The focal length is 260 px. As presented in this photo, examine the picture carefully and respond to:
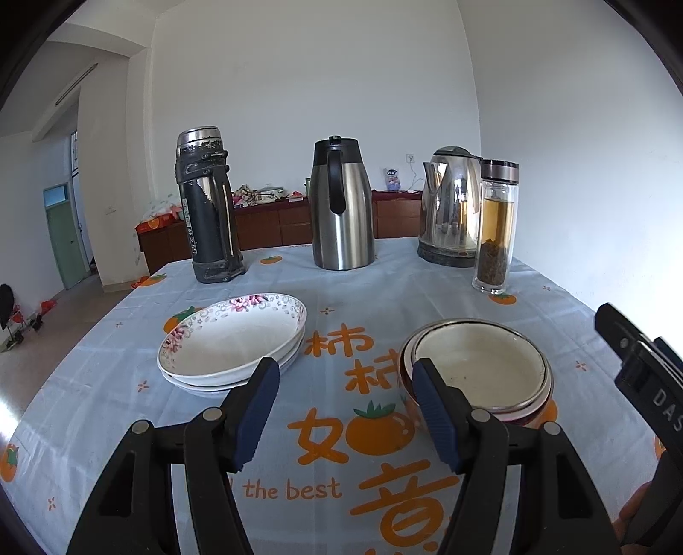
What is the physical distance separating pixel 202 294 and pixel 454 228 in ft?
1.693

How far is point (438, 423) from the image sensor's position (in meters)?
0.078

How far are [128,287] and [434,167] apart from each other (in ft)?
12.480

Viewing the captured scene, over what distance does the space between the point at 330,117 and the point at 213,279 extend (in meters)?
2.232

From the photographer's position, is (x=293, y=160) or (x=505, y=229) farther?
(x=293, y=160)

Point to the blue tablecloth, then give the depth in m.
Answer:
[333,427], 0.201 m

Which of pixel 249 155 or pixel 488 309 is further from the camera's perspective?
pixel 249 155

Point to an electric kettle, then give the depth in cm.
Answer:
(452, 205), 47.3 cm

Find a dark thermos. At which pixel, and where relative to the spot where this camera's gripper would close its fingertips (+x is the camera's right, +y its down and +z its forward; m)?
(207, 205), offset (-0.265, -0.207, 0.308)

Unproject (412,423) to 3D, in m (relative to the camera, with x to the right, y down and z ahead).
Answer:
(0.057, 0.108, 0.197)

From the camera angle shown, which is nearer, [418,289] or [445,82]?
[418,289]

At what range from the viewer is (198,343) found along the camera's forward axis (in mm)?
283

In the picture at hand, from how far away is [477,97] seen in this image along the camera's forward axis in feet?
6.137

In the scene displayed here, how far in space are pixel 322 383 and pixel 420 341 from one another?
0.357 ft

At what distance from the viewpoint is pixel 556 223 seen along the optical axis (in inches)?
53.07

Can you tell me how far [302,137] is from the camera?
83.47 inches

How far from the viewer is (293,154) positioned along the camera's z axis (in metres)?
2.187

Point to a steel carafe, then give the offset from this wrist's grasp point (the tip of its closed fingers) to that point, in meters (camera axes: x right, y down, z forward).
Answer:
[341,205], offset (-0.004, -0.184, 0.294)

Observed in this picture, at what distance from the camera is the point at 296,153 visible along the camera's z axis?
7.164 feet

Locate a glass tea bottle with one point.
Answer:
[495, 226]

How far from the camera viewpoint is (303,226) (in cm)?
210.7

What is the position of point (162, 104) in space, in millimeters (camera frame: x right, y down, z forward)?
(-2011, -2097, 1781)
